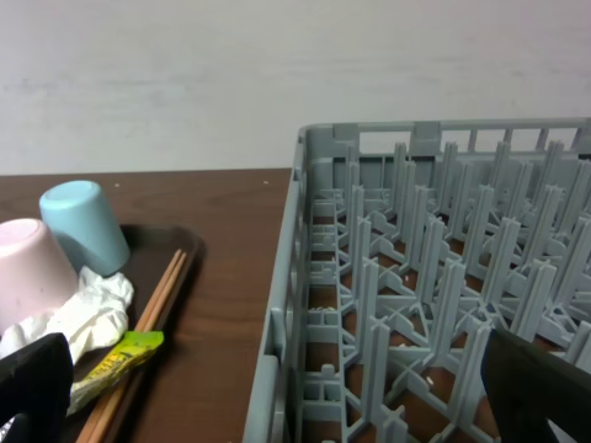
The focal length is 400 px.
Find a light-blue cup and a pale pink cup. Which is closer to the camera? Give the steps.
Light-blue cup: at (79, 217), depth ≈ 37.0 cm
Pale pink cup: at (27, 276), depth ≈ 31.0 cm
Depths: 31.0 < 37.0
Answer: pale pink cup
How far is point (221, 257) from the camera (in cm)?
42.1
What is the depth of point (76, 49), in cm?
55.1
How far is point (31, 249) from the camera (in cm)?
31.0
